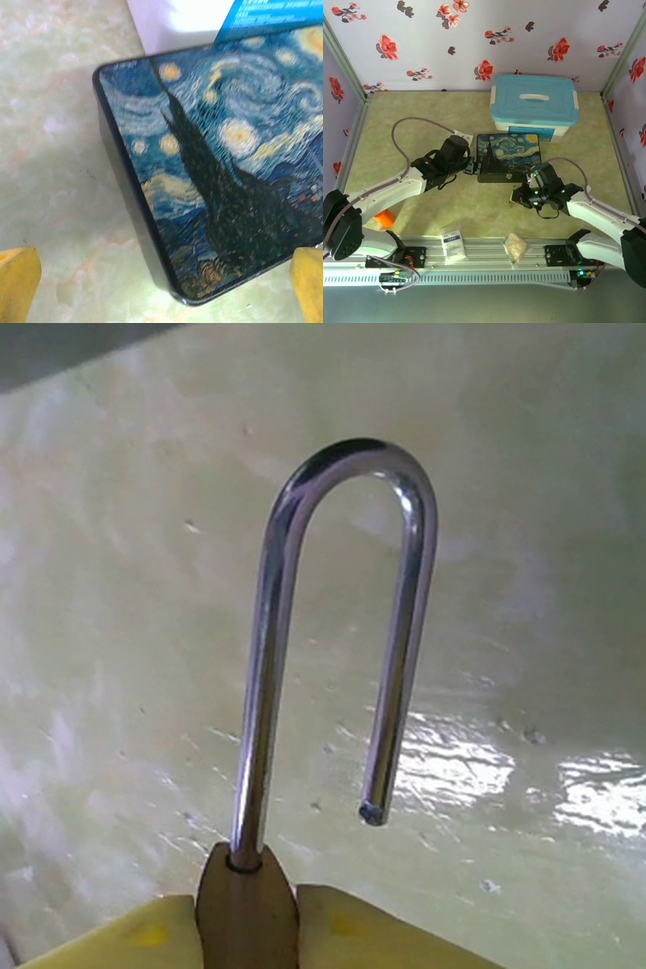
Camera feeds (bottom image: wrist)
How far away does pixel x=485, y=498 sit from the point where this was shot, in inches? Approx. 4.6 in
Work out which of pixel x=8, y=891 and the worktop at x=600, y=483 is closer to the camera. The worktop at x=600, y=483
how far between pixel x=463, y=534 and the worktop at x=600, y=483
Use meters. Approx. 0.022 m
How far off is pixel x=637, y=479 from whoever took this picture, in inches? Approx. 4.1 in
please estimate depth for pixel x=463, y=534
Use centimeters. Approx. 12.1 cm
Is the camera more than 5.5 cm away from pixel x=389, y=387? Yes
